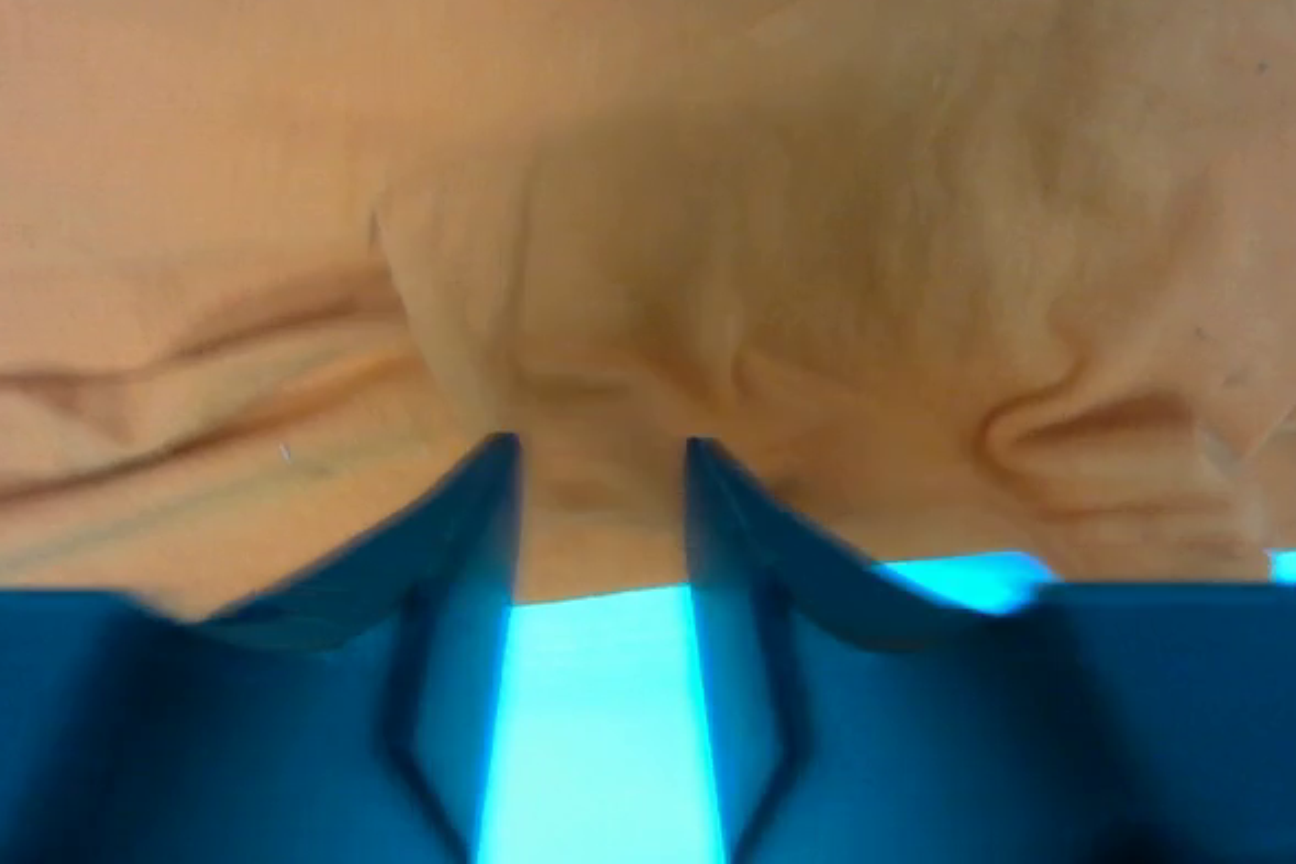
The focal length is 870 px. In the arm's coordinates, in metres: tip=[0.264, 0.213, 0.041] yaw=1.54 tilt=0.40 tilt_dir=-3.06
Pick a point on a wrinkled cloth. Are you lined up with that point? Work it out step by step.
Wrinkled cloth: pixel (784, 205)
Going straight down, the gripper lands at: (593, 371)
Error right in the picture: about 0.035 m
Error up in the picture: about 0.032 m
Picture right, in the arm's axes = (cos(yaw), sin(yaw)) = (cos(1.54), sin(1.54)) = (0.031, 1.000)
Picture up, in the arm's axes = (-sin(yaw), cos(yaw)) = (-1.000, 0.031)
Move = error right * picture right + error up * picture up = 0.035 * (0.031, 1.000) + 0.032 * (-1.000, 0.031) = (-0.031, 0.036) m
Goal = tip + move = (0.264, 0.213) + (-0.031, 0.036) = (0.233, 0.249) m
Length of the move = sqrt((-0.031)^2 + 0.036^2) = 0.048 m
Lined up (within 0.02 m)? 0.048 >= 0.02, so no
